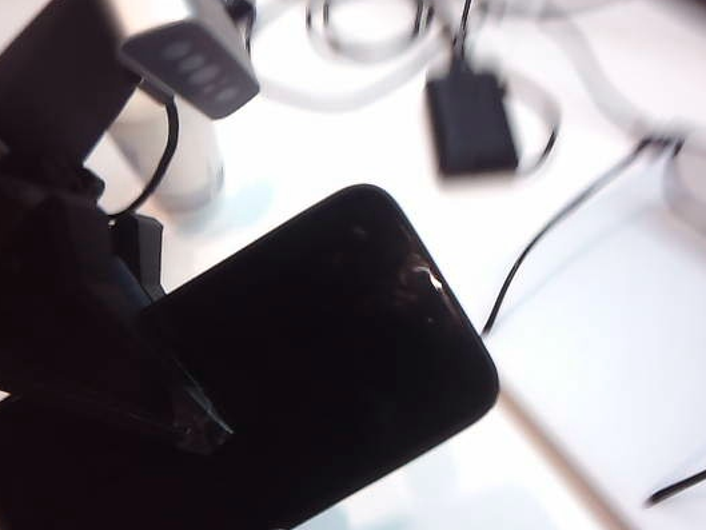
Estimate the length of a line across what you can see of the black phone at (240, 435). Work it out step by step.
Actual size ≈ 7.1 cm
Edge pixels: (161, 301), (294, 525)
Size in the image = √((294 − 161)² + (525 − 301)²) = 261 px
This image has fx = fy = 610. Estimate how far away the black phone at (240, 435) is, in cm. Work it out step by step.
Distance = focal length × actual size / size in the image = 610 × 7.1 / 261 = 16.6 cm
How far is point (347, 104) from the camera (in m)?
0.47
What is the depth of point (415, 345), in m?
0.16
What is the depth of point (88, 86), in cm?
17.5
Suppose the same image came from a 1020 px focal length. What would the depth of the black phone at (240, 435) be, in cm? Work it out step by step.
Distance = focal length × actual size / size in the image = 1020 × 7.1 / 261 = 27.7 cm
